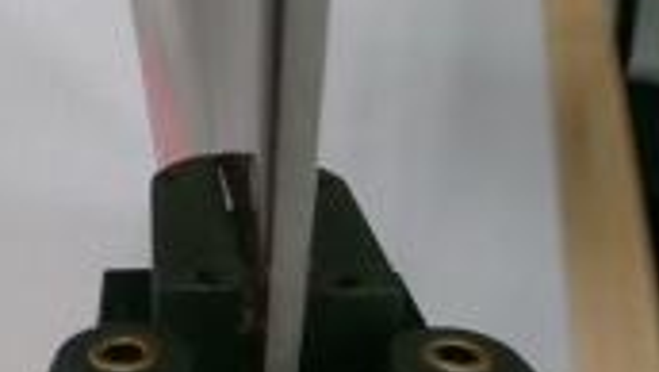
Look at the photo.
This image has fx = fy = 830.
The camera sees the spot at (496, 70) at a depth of 41cm.
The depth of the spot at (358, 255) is 9cm.
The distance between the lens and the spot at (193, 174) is 12cm.
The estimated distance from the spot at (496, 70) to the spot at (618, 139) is 7cm.
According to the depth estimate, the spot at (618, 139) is 43cm from the camera.
